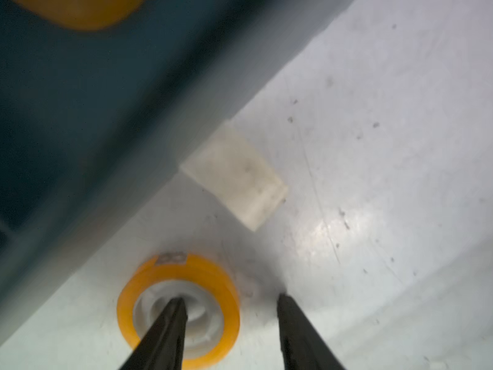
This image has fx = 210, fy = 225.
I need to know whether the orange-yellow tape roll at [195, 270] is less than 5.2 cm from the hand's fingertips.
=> Yep.
